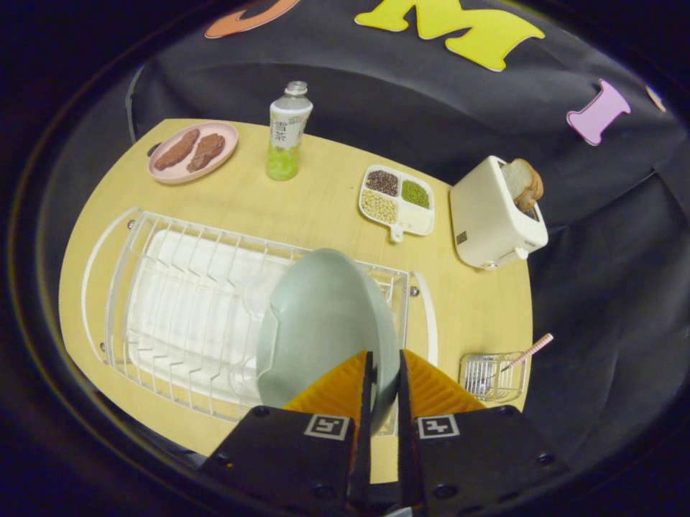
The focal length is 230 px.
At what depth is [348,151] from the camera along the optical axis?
1.677 ft

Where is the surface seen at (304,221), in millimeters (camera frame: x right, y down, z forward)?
(-73, -74, 398)

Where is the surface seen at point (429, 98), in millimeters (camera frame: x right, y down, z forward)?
(169, -433, 380)

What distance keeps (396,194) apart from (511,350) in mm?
497

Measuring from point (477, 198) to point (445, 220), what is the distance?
0.378ft

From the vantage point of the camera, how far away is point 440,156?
0.54m

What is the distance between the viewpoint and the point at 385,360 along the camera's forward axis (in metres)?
0.11

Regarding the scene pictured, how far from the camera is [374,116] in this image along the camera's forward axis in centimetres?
46.9

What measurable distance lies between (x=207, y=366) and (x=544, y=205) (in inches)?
40.23

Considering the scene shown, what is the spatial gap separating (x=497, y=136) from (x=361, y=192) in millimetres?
411

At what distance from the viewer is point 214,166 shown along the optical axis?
38.3 centimetres

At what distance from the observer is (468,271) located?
0.46 m

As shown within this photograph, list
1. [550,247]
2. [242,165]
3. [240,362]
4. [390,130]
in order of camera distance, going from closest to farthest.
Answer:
1. [240,362]
2. [242,165]
3. [390,130]
4. [550,247]

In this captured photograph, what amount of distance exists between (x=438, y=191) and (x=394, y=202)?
170 millimetres

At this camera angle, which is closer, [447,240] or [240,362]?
[240,362]

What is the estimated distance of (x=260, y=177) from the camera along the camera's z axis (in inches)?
16.36

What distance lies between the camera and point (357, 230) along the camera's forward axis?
421 millimetres

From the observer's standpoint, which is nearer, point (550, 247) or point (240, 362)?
point (240, 362)

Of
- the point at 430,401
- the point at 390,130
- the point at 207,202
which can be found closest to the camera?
the point at 430,401

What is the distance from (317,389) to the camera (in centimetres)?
9.7

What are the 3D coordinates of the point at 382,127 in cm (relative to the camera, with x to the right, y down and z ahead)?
(7.9, -38.7, 49.8)

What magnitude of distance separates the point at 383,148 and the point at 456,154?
205 mm

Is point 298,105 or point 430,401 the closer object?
point 430,401
